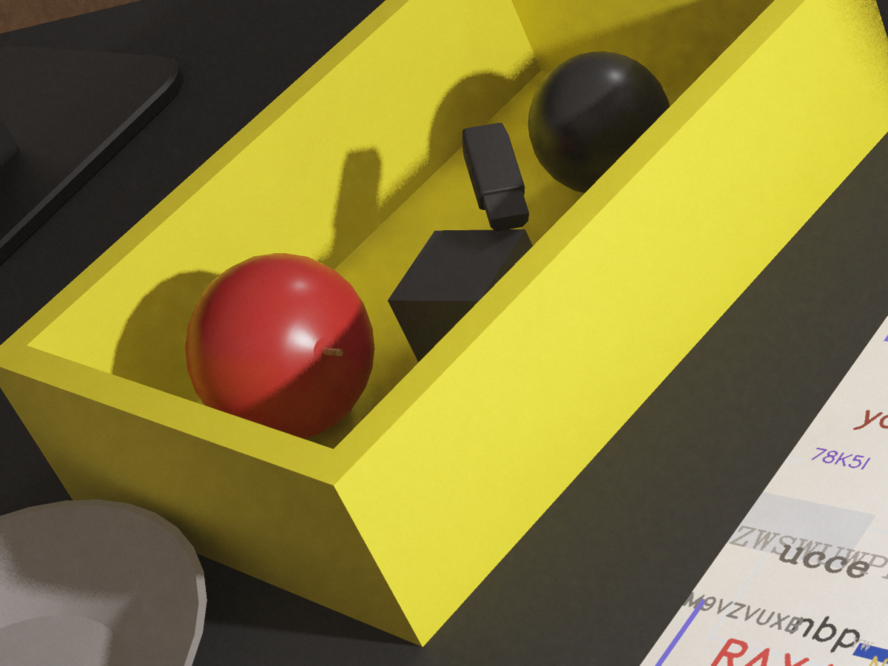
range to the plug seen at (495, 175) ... 84 centimeters
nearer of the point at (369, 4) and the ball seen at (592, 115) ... the ball seen at (592, 115)
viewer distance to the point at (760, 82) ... 82 centimeters
